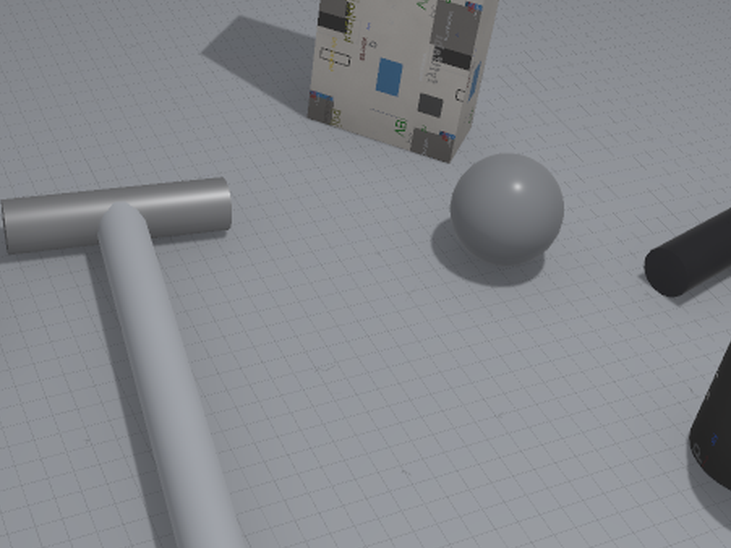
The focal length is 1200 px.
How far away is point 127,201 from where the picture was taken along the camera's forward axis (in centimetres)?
58.1

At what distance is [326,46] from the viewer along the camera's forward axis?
2.178 ft

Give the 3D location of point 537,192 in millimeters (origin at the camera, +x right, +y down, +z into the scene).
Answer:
(83, -39, 583)

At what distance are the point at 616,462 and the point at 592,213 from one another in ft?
0.587

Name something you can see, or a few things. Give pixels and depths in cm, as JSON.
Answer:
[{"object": "ball", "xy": [506, 209], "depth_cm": 58.0}, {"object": "hammer", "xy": [166, 391], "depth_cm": 49.1}]

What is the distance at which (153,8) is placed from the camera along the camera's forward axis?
77.2 cm

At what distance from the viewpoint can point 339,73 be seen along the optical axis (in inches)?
26.44

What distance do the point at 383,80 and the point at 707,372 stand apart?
0.233 metres

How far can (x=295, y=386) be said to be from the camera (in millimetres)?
537

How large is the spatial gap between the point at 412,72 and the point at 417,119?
0.095ft

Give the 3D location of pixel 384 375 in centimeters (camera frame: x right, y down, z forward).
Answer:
(0.9, 4.6, 54.9)

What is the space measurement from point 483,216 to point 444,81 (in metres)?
0.102

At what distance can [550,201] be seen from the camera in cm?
58.7

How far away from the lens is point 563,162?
2.284 feet

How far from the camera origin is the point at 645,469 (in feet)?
1.727
